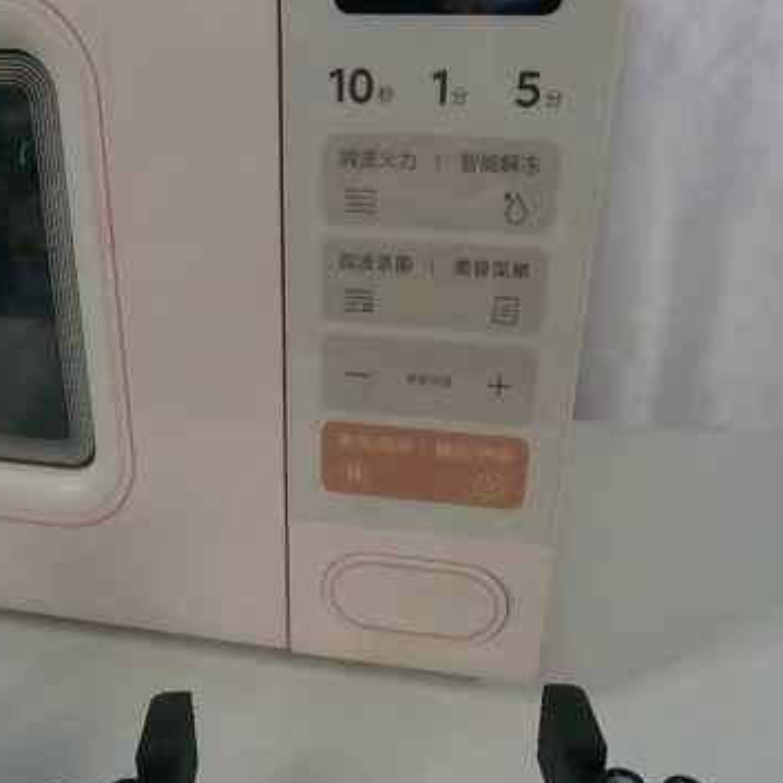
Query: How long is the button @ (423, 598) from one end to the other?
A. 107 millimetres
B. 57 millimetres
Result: B
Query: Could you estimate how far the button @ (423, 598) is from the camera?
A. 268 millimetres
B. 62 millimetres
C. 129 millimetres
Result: A
